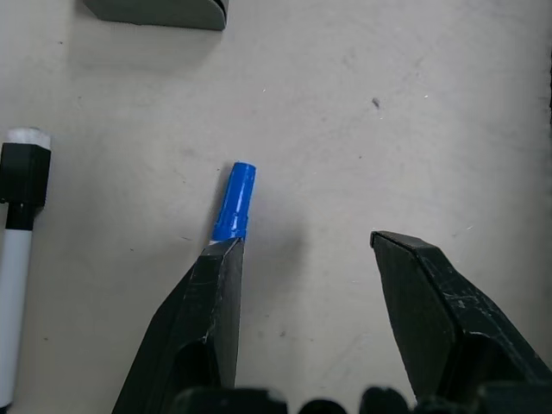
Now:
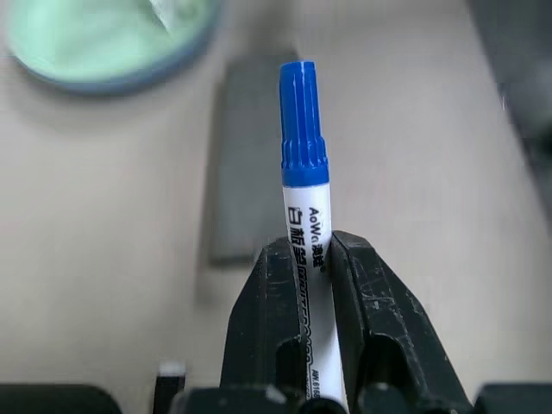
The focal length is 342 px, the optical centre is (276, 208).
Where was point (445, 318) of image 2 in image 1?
[407, 106]
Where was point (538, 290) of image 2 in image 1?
[525, 84]
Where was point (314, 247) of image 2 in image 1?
moved
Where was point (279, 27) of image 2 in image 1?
out of view
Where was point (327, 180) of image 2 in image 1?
moved
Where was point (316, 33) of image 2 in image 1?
out of view
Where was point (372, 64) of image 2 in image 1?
out of view
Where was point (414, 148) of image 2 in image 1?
out of view
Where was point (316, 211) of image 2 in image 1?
moved
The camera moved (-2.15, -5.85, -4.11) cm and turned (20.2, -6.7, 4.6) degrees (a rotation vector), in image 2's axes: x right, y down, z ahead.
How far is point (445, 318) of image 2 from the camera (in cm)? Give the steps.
Same point in image 1: (407, 106)
Lens distortion: small
Without the rotation = (407, 106) rotated by (-20.2, 6.7, -4.6) degrees = (444, 216)
Parallax in y = 216 - 318 = -102 px
Pixels from centre = 216 - 208 = 8 px
Depth = (focal length * move down - pixels from centre * move ahead) / parallax = (342 * (-5.85) - 8 * (-4.11)) / (-102) = (-2000.7 - (-32.88)) / (-102) = -1967.82 / (-102) = 19.3 cm
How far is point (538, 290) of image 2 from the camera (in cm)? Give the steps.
Same point in image 1: (525, 84)
Lens distortion: small
Without the rotation = (525, 84) rotated by (-20.2, 6.7, -4.6) degrees = (563, 183)
Parallax in y = 183 - 290 = -107 px
Pixels from centre = 183 - 208 = -25 px
Depth = (focal length * move down - pixels from centre * move ahead) / parallax = (342 * (-5.85) - (-25) * (-4.11)) / (-107) = (-2000.7 - 102.75) / (-107) = -2103.45 / (-107) = 19.7 cm
